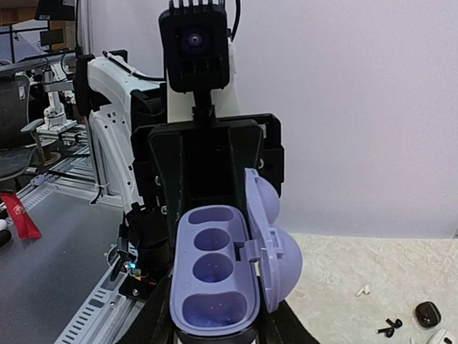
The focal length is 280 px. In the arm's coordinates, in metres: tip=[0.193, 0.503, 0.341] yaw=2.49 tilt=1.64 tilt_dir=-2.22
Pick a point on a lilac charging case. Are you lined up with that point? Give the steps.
Lilac charging case: pixel (214, 294)
Where the gripper would land if it went straight down: (214, 289)
Error right in the image ≈ 0.000 m
Error up in the image ≈ -0.014 m
Image right, in the arm's axes = (cos(yaw), sin(yaw)) = (cos(2.49), sin(2.49)) = (-0.795, 0.606)
Image up, in the arm's axes = (-sin(yaw), cos(yaw)) = (-0.606, -0.795)
Move = error right × image right + error up × image up = 0.000 × (-0.795, 0.606) + (-0.014) × (-0.606, -0.795) = (0.008, 0.011) m
Target = tip + move = (0.193, 0.503) + (0.008, 0.011) = (0.201, 0.514) m
Length of the move = √(0.008² + 0.011²) = 0.014 m
Lined up (within 0.02 m)? 0.014 < 0.02, so yes
